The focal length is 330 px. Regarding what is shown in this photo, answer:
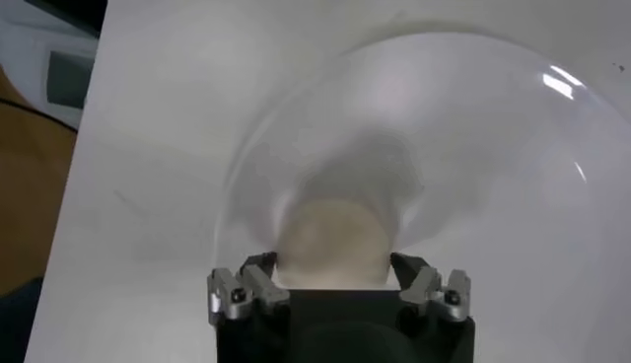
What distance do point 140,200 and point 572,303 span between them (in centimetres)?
33.1

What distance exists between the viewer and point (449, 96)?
23.8cm

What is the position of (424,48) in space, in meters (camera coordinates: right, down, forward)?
(0.074, -0.096, 0.229)

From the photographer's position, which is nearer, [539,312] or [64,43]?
[539,312]

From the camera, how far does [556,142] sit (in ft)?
0.778

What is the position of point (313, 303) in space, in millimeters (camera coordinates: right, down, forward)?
(-3, 57, 158)

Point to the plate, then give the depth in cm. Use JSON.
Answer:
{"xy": [473, 148], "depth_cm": 24.1}

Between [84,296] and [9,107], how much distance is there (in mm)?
1084

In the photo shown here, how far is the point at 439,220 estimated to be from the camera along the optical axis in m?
0.242

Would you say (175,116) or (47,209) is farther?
(47,209)

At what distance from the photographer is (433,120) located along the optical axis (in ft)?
0.789

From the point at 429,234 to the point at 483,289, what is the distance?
0.188 feet

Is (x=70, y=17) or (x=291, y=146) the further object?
(x=70, y=17)

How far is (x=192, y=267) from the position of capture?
0.803 ft

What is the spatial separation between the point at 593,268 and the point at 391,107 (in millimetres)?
190

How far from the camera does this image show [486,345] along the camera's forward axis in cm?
23.9

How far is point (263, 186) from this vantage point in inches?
9.07

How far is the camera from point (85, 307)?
243 mm
